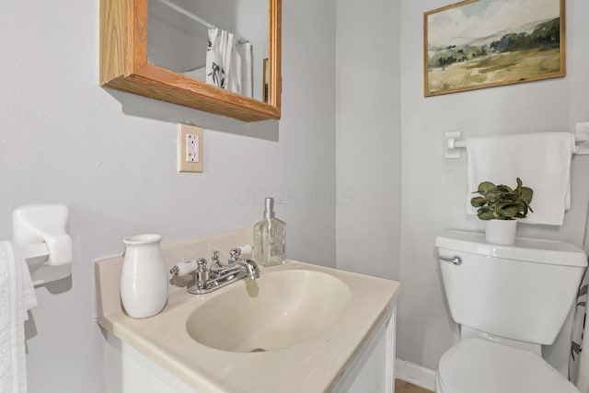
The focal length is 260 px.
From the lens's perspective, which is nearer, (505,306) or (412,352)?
(505,306)

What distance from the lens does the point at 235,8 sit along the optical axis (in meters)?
0.75

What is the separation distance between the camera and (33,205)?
0.44m

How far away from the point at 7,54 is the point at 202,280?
54 cm

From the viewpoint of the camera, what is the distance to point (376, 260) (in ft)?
4.28

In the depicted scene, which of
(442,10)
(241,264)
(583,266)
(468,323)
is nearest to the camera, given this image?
(241,264)

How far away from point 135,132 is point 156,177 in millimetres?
107

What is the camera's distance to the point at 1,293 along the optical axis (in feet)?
1.16

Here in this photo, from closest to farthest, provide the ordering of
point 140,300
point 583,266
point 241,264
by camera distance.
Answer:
1. point 140,300
2. point 241,264
3. point 583,266

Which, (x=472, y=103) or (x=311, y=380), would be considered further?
(x=472, y=103)

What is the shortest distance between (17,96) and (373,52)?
1.31m

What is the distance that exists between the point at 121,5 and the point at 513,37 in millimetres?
1455

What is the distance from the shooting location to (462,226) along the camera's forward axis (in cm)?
125

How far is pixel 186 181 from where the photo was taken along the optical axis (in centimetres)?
67

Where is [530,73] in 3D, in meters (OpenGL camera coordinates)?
(0.99, 0.52, -1.11)

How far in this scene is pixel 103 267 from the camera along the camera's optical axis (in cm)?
53

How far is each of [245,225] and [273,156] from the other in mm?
274

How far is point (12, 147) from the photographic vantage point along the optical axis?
430 millimetres

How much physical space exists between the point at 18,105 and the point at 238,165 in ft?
1.57

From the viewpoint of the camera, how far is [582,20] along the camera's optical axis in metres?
1.04

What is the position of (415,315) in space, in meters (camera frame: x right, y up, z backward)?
(0.63, -0.61, -1.37)

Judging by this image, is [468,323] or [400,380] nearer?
[468,323]

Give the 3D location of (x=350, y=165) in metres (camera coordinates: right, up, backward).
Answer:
(0.28, 0.16, -1.32)
